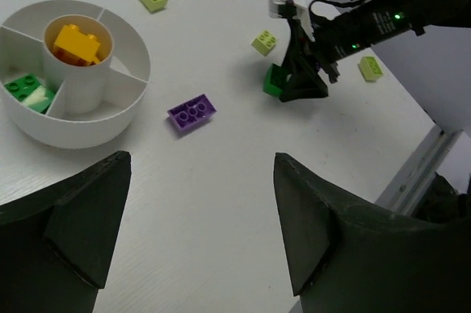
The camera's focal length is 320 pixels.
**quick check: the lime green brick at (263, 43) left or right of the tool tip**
right

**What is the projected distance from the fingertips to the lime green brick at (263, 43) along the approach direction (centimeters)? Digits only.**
37.4

